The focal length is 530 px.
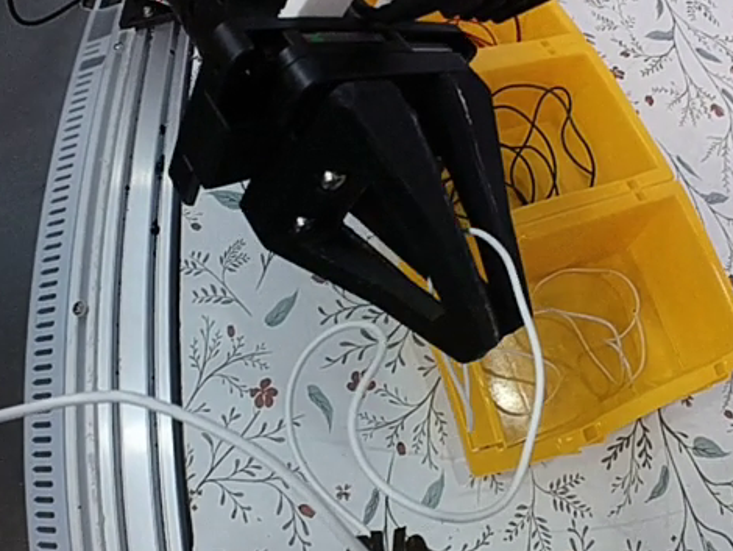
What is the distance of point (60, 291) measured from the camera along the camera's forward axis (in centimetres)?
36.9

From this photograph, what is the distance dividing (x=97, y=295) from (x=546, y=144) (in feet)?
1.17

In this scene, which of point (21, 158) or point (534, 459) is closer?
point (534, 459)

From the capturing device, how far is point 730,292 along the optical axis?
10.21 inches

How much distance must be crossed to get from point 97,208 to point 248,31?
33.0 cm

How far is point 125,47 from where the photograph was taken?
18.21 inches

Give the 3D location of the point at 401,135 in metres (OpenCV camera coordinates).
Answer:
(0.009, -0.036, 0.132)

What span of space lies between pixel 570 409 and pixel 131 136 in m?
0.41

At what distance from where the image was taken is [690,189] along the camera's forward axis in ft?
1.22

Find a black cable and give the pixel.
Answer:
(570, 114)

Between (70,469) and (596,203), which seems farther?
(70,469)

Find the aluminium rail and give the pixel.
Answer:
[114,381]

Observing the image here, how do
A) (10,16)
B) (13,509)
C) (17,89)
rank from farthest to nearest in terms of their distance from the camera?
(10,16), (17,89), (13,509)

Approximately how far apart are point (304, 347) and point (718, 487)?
0.991 feet

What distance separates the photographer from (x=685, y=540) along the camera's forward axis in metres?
0.28

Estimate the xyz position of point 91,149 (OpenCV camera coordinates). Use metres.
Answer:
(-0.242, -0.111, 0.417)

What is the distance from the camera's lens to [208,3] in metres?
0.16

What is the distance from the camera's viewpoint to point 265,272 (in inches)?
14.39

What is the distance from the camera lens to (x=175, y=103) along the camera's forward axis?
16.85 inches

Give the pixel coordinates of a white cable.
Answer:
(443, 515)
